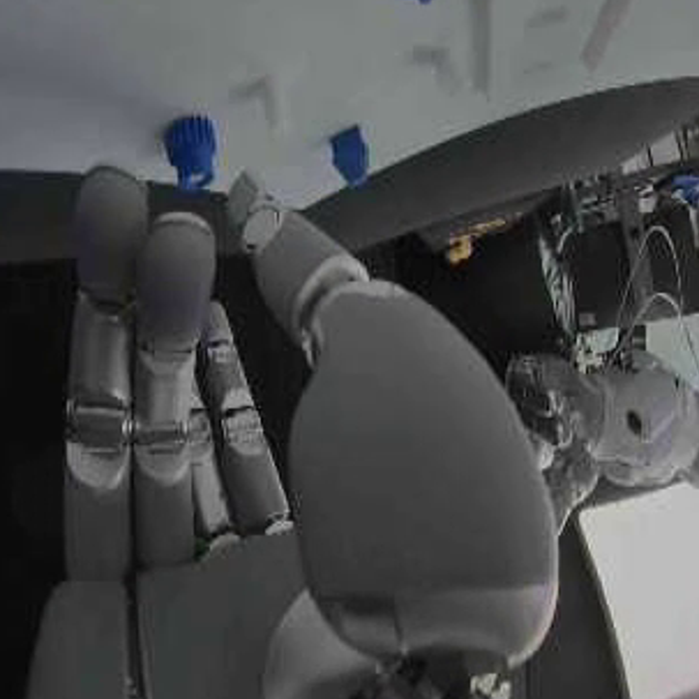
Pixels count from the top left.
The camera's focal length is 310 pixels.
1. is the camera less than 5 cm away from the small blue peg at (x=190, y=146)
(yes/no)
no
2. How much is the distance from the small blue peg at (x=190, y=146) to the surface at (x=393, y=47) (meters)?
0.087 m
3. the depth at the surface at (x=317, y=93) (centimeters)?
11.9 cm
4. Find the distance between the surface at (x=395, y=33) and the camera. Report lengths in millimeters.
94 mm
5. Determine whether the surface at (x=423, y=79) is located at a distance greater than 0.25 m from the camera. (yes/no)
no
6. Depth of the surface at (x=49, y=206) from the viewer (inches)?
4.1 in
